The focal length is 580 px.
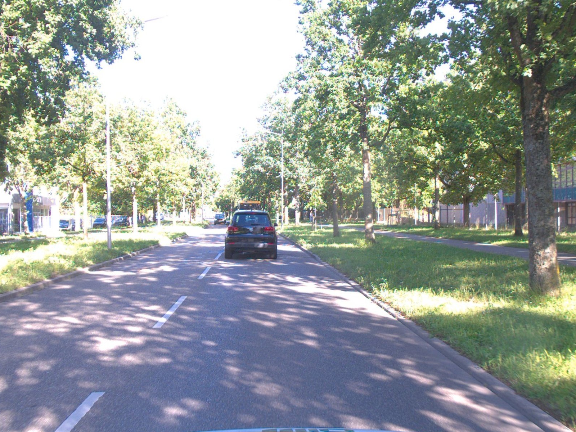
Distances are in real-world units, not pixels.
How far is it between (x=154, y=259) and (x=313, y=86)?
27.4 feet

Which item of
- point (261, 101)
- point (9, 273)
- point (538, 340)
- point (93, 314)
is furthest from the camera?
point (261, 101)

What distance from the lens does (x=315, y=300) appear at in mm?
10506

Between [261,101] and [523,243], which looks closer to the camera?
[523,243]

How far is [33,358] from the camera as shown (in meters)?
6.36

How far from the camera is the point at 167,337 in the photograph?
7.15 m

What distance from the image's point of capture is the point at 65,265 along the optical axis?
1606 cm

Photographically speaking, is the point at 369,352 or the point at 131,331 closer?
the point at 369,352

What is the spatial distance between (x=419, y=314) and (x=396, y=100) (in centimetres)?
1956

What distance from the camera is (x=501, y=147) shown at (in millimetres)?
28398

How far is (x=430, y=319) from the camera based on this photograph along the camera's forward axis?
314 inches

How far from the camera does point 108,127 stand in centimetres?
2746

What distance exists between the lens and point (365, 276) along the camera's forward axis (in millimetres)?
13128

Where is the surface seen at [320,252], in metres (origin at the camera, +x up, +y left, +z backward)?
(-1.28, -1.19, -21.26)

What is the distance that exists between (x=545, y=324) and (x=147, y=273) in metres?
10.7

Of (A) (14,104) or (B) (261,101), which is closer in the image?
(A) (14,104)

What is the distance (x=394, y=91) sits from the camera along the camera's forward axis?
2470 cm

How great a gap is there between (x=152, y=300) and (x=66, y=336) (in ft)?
9.63

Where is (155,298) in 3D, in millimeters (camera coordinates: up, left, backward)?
(-1448, 2432, -10654)

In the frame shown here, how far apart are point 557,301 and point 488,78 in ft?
11.7

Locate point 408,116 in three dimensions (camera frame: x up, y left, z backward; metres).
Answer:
(4.23, -5.34, -25.89)

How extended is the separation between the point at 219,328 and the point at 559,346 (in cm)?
414

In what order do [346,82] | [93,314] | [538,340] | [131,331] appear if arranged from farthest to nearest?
[346,82]
[93,314]
[131,331]
[538,340]
